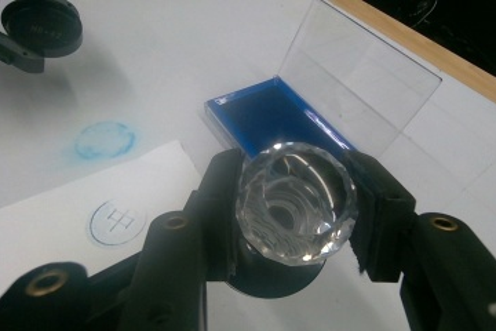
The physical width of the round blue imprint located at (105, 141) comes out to 48 millimetres.
